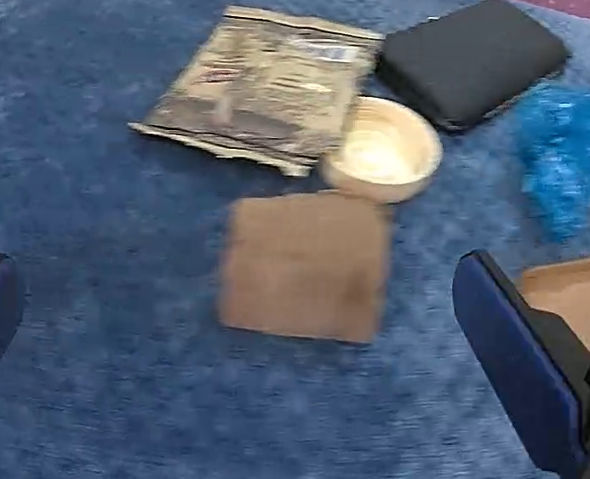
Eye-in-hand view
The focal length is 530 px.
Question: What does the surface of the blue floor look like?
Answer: Mottled, with lighter and darker blue patches

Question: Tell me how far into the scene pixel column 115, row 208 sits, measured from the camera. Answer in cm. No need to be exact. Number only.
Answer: 21

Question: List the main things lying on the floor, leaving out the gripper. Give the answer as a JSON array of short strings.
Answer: ["flat printed packet", "round cream dish or lid", "black case", "crumpled blue plastic", "flat brown piece like cardboard", "light brown object at the right edge"]

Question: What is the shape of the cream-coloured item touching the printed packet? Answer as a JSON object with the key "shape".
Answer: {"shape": "round"}

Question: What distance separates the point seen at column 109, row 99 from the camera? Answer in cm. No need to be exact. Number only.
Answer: 25

